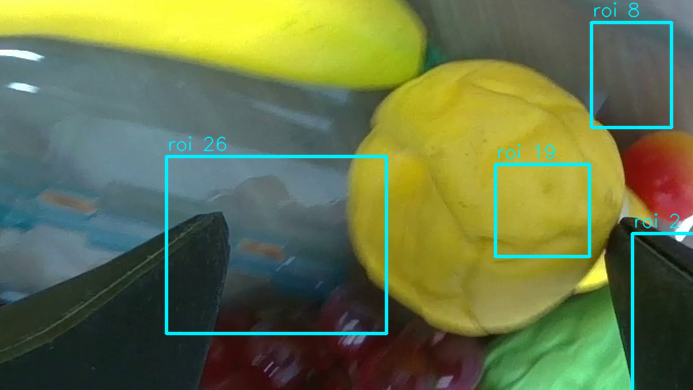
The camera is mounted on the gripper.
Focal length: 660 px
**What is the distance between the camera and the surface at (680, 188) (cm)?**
approximately 17.0 cm

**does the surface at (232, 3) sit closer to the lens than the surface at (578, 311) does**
yes

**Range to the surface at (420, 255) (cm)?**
approximately 14.2 cm

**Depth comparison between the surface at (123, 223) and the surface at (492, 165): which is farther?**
the surface at (123, 223)

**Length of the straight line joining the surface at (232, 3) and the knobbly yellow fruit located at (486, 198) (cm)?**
approximately 6.2 cm

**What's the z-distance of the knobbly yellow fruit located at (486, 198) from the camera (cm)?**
approximately 13.2 cm

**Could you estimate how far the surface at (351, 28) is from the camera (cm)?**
approximately 13.5 cm

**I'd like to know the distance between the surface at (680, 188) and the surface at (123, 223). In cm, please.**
approximately 15.9 cm

